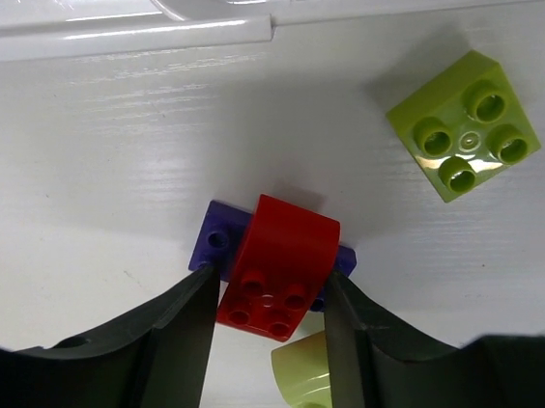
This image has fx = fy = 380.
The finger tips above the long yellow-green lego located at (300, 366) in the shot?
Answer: Yes.
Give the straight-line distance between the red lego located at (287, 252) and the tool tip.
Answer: 0.021 m.
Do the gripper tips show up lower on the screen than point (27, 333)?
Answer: No.
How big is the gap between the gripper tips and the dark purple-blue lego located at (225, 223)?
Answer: 0.026 m.
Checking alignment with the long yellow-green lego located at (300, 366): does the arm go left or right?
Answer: Right.
